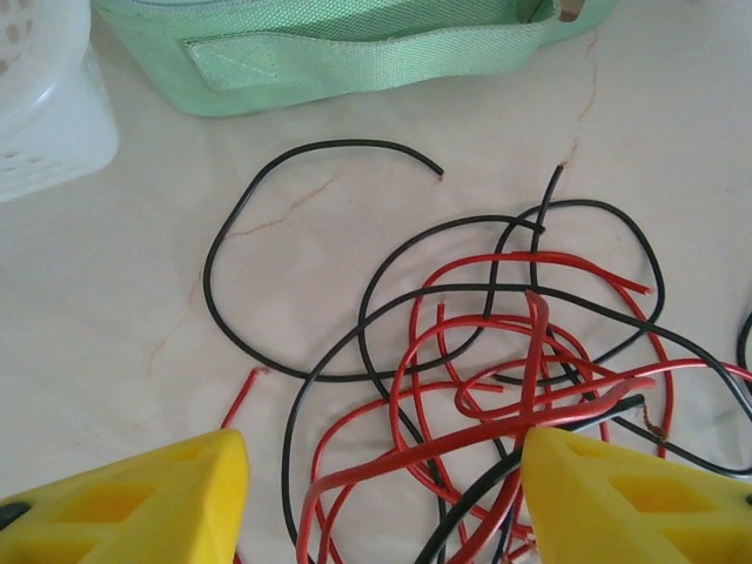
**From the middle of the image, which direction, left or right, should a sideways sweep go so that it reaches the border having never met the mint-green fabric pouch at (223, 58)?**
right

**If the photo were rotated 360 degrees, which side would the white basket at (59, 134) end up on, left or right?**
left

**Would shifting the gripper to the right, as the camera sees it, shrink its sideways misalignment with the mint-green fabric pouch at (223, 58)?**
no

